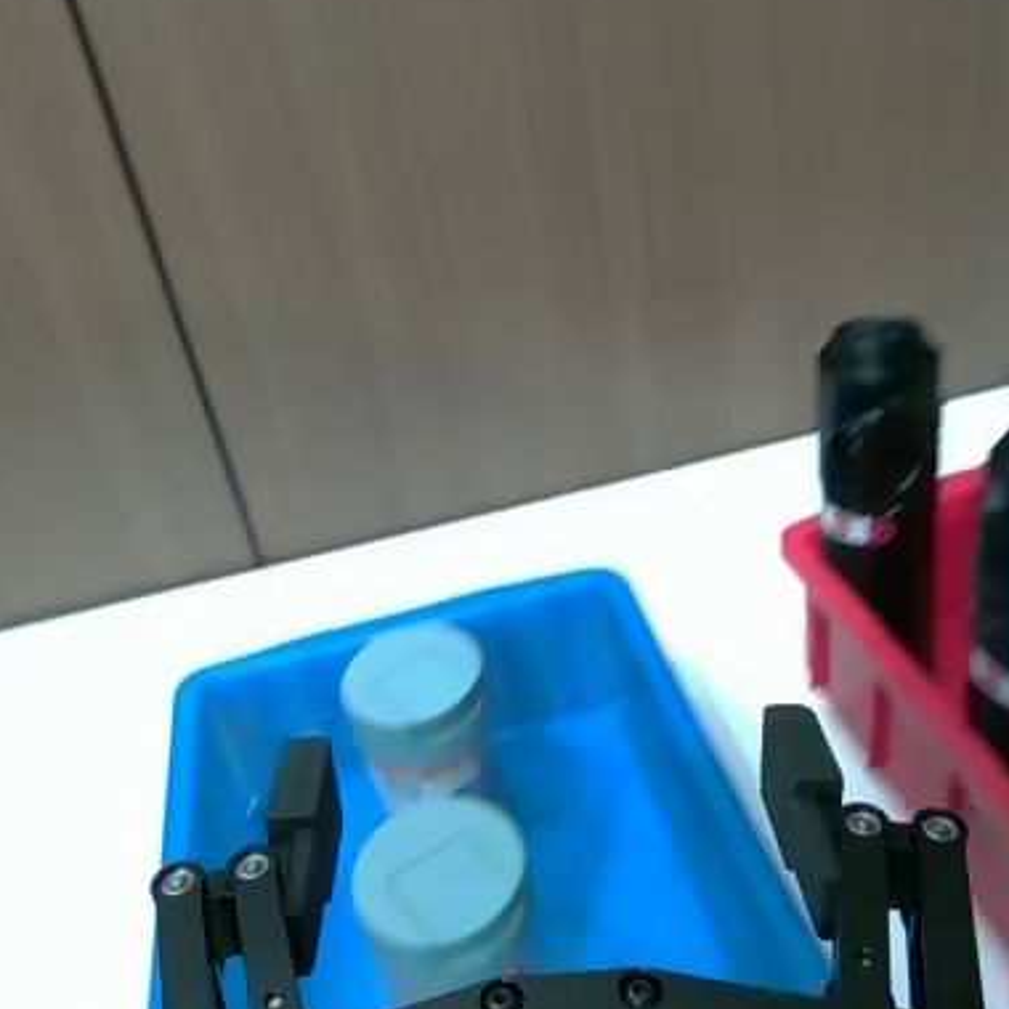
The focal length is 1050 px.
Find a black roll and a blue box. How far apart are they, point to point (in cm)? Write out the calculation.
Black roll: pixel (877, 359), depth: about 35.2 cm
Blue box: pixel (651, 866), depth: about 37.6 cm
Difference across the image: about 19.6 cm
Depth difference = 37.6 - 35.2 = 2.4 cm
Straight-line distance = sqrt(difference across the image^2 + depth difference^2) = sqrt(19.6^2 + 2.4^2) = 19.7 cm
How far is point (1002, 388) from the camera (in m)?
0.628
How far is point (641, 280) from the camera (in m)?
0.547
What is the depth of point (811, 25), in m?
0.504
